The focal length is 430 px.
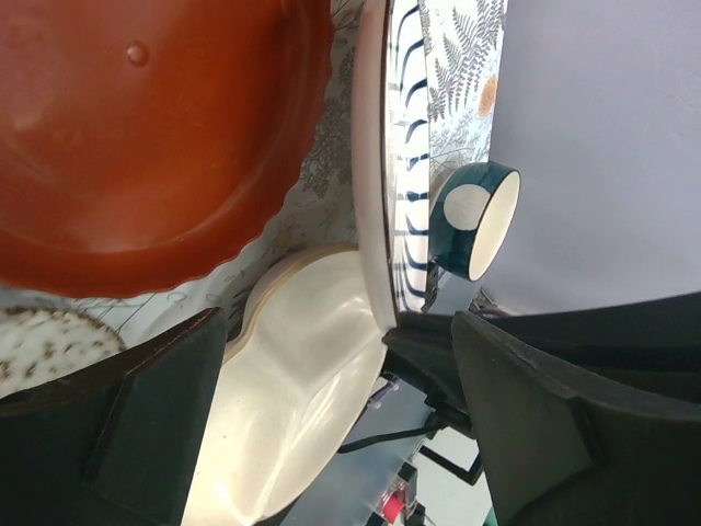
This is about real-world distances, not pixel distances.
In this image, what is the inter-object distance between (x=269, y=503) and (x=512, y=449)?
0.256 meters

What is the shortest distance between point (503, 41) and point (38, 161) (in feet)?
1.528

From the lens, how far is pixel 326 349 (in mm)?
302

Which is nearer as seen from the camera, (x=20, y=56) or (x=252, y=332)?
(x=20, y=56)

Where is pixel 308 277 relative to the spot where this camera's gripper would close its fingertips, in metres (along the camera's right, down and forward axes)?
(-0.017, -0.012, 0.092)

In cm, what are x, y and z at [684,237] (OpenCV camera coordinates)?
(38.6, -3.4, 47.9)

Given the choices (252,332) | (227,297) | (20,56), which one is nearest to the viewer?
(20,56)

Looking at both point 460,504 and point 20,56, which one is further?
point 460,504

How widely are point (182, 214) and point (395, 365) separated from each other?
310 millimetres

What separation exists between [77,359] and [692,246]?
0.594 m

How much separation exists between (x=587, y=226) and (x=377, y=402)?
34.8cm

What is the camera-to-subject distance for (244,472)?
0.281m

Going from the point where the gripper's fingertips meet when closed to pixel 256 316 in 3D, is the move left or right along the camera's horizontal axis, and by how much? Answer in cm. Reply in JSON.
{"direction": "left", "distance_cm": 3.9}

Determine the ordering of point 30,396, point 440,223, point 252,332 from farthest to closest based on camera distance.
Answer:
point 440,223
point 252,332
point 30,396

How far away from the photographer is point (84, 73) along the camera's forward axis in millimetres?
138

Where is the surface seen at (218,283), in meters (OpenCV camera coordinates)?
(-0.065, 0.009, 0.227)

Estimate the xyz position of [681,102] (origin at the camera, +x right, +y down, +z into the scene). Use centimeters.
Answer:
(31.8, -15.4, 39.8)

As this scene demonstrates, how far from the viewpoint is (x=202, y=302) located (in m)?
0.223

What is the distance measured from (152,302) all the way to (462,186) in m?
0.275

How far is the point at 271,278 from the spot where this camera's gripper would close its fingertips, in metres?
0.072

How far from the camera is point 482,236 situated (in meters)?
0.382

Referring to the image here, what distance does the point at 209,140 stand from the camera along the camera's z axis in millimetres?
185

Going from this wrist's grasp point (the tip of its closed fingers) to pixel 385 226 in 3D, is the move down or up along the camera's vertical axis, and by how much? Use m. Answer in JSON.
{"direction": "up", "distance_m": 0.033}

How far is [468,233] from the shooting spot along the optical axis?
36.5cm

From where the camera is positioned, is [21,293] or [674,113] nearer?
[21,293]

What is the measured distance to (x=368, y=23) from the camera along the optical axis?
0.501 feet

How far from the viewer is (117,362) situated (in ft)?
0.311
